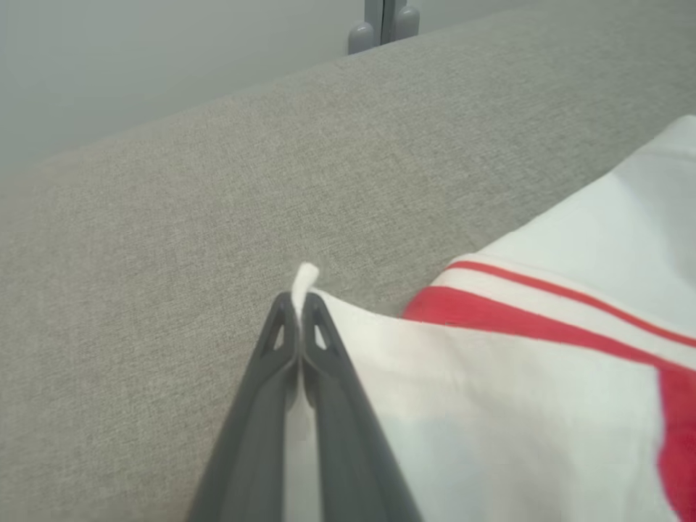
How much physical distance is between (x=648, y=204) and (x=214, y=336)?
0.621ft

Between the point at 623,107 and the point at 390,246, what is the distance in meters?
0.161

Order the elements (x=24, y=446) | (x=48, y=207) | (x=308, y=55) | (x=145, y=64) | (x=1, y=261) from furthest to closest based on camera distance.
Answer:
(x=308, y=55)
(x=145, y=64)
(x=48, y=207)
(x=1, y=261)
(x=24, y=446)

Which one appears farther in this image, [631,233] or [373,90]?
[373,90]

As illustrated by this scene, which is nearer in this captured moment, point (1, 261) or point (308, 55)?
point (1, 261)

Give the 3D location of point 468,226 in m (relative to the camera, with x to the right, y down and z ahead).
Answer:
(0.054, -0.016, 0.170)

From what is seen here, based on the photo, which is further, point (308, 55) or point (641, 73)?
point (308, 55)

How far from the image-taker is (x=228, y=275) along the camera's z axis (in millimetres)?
160

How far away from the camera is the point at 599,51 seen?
0.809 ft

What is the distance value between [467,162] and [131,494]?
20.7cm

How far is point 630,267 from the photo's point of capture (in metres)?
0.142

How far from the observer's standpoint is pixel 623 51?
0.808ft

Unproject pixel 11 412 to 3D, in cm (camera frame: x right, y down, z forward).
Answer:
(-14.2, 6.4, 12.8)

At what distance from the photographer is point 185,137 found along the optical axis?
22.4 centimetres

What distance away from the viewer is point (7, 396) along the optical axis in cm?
13.2

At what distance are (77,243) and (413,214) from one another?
178 mm

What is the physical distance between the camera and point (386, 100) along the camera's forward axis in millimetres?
229

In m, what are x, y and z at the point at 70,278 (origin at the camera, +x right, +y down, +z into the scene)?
(-0.141, 0.008, 0.164)

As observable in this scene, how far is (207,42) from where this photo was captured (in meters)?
0.447

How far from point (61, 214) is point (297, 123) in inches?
5.99

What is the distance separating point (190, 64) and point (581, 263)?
509 mm

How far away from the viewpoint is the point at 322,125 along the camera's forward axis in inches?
8.61

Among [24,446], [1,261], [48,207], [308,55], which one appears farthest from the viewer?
[308,55]
